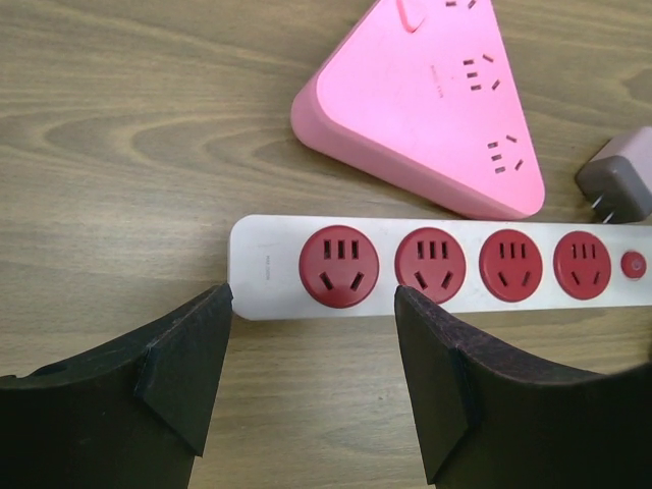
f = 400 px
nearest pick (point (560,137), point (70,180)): point (70,180)
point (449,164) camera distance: 18.2 cm
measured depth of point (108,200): 18.2 cm
